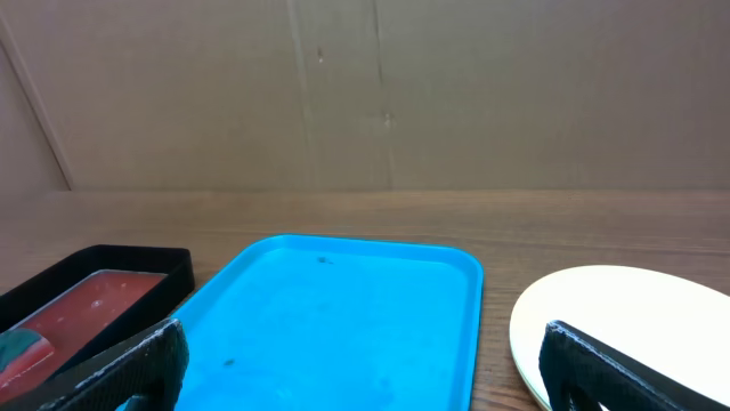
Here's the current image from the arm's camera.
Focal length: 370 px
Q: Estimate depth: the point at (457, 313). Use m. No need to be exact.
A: 0.35 metres
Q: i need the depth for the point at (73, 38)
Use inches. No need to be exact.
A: 28 inches
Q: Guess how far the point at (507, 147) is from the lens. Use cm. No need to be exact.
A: 56 centimetres
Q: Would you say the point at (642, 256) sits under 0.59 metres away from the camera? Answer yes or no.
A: Yes
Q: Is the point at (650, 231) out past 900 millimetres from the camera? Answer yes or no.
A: No
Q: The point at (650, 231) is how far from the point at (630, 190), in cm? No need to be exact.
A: 12 centimetres
